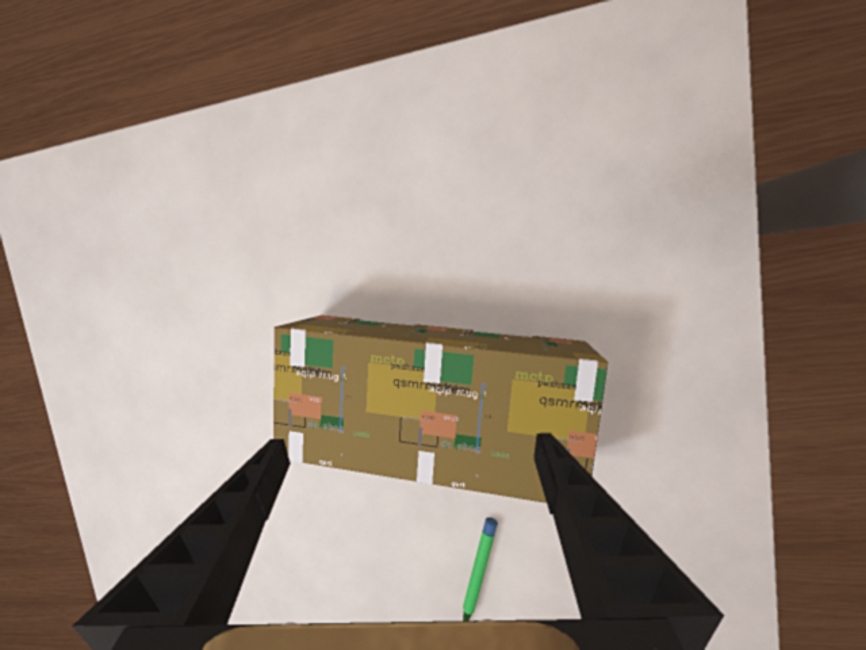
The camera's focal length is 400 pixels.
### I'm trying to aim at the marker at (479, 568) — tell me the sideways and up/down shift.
5.0 cm right and 27.2 cm down

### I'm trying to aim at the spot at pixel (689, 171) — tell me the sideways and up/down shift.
20.1 cm right and 5.7 cm up

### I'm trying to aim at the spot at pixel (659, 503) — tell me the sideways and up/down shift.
20.0 cm right and 19.8 cm down

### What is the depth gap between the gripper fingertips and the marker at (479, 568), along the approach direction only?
12.2 cm

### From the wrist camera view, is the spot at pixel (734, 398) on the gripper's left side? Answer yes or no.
no

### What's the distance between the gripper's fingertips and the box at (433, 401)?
15.2 cm

